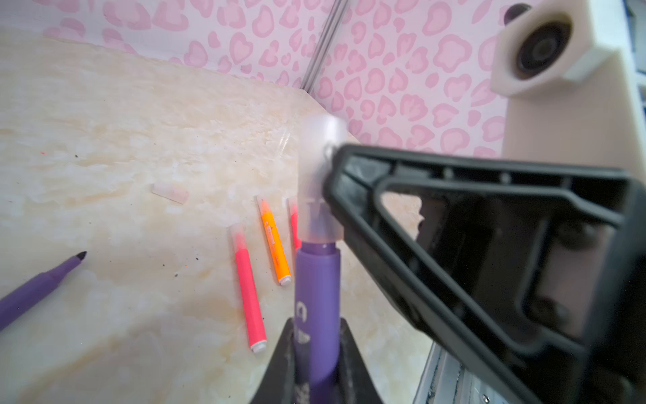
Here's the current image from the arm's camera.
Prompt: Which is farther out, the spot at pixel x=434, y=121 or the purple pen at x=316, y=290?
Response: The spot at pixel x=434, y=121

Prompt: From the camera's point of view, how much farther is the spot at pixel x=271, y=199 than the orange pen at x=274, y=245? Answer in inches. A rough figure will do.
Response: 3 in

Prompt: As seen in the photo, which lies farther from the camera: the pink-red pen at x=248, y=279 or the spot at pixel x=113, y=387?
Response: The pink-red pen at x=248, y=279

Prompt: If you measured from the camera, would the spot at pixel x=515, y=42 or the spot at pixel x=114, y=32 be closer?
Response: The spot at pixel x=515, y=42

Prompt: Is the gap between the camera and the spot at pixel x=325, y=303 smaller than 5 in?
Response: Yes

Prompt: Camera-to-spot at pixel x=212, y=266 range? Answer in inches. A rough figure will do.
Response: 10 in

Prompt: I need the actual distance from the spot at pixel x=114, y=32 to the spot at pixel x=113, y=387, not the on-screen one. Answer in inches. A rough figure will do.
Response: 23 in

